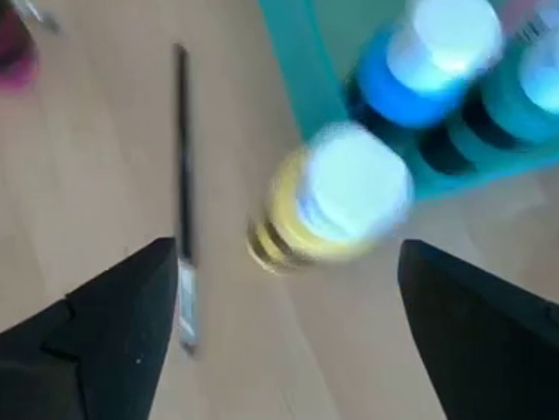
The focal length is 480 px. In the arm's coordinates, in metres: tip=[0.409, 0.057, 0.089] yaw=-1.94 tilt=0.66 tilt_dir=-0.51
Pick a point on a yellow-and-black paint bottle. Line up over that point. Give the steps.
Yellow-and-black paint bottle: pixel (335, 208)
Where the gripper would land: (247, 288)
Offset right in the picture ≈ 0.012 m
Offset up in the picture ≈ 0.013 m
Picture right, in the arm's axes = (cos(yaw), sin(yaw)) = (cos(-1.94), sin(-1.94)) = (-0.361, -0.933)
Picture up, in the arm's axes = (-sin(yaw), cos(yaw)) = (0.933, -0.361)
Move = offset right × picture right + offset up × picture up = 0.012 × (-0.361, -0.933) + 0.013 × (0.933, -0.361) = (0.008, -0.016) m
New position = tip + move = (0.409, 0.057) + (0.008, -0.016) = (0.417, 0.041) m
Length of the move = √(0.008² + (-0.016)²) = 0.018 m
Lined up before moving (within 0.02 m)? 0.018 < 0.02, so yes
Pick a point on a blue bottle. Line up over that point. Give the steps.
Blue bottle: pixel (415, 55)
Where the gripper would land: (247, 288)
Offset right in the picture ≈ 0.039 m
Offset up in the picture ≈ 0.060 m
Picture right, in the arm's axes = (cos(yaw), sin(yaw)) = (cos(-1.94), sin(-1.94)) = (-0.361, -0.933)
Picture up, in the arm's axes = (-sin(yaw), cos(yaw)) = (0.933, -0.361)
Move = offset right × picture right + offset up × picture up = 0.039 × (-0.361, -0.933) + 0.060 × (0.933, -0.361) = (0.042, -0.058) m
New position = tip + move = (0.409, 0.057) + (0.042, -0.058) = (0.451, -0.001) m
Length of the move = √(0.042² + (-0.058)²) = 0.072 m
Lined up before moving (within 0.02 m)? 0.072 ≥ 0.02, so no
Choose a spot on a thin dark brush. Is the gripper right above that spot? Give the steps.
Thin dark brush: pixel (183, 174)
Where the gripper would land: (247, 288)
Offset right in the picture ≈ -0.030 m
Offset up in the picture ≈ 0.050 m
Picture right, in the arm's axes = (cos(yaw), sin(yaw)) = (cos(-1.94), sin(-1.94)) = (-0.361, -0.933)
Picture up, in the arm's axes = (-sin(yaw), cos(yaw)) = (0.933, -0.361)
Move = offset right × picture right + offset up × picture up = -0.030 × (-0.361, -0.933) + 0.050 × (0.933, -0.361) = (0.057, 0.010) m
New position = tip + move = (0.409, 0.057) + (0.057, 0.010) = (0.466, 0.067) m
Length of the move = √(0.057² + 0.010²) = 0.058 m
Lined up (within 0.02 m)? 0.058 ≥ 0.02, so no
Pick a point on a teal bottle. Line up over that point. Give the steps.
Teal bottle: pixel (547, 82)
Where the gripper would land: (247, 288)
Offset right in the picture ≈ 0.085 m
Offset up in the picture ≈ 0.058 m
Picture right, in the arm's axes = (cos(yaw), sin(yaw)) = (cos(-1.94), sin(-1.94)) = (-0.361, -0.933)
Picture up, in the arm's axes = (-sin(yaw), cos(yaw)) = (0.933, -0.361)
Move = offset right × picture right + offset up × picture up = 0.085 × (-0.361, -0.933) + 0.058 × (0.933, -0.361) = (0.023, -0.100) m
New position = tip + move = (0.409, 0.057) + (0.023, -0.100) = (0.432, -0.043) m
Length of the move = √(0.023² + (-0.100)²) = 0.103 m
Lined up before moving (within 0.02 m)? 0.103 ≥ 0.02, so no
